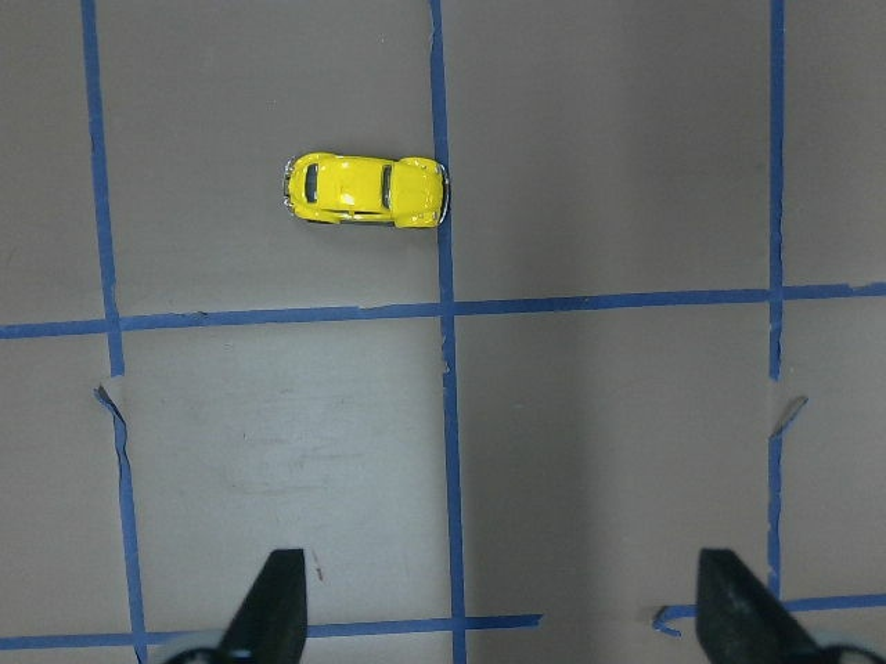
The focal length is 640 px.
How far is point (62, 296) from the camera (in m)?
0.46
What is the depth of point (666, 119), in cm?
45.5
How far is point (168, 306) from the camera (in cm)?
46.1
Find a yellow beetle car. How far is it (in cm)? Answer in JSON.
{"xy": [327, 187], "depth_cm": 42.4}
